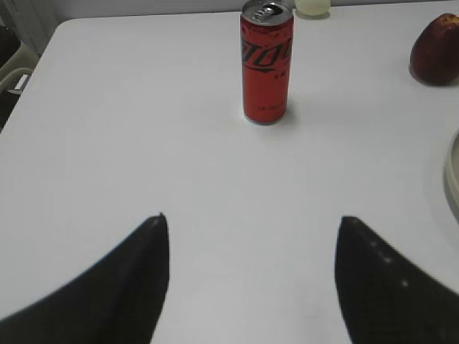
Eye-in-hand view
Along where the gripper points, the separation between its tips and the cola is 302 millimetres.
Lining my fingers up with the cola takes a sideways move of 20 millimetres right.
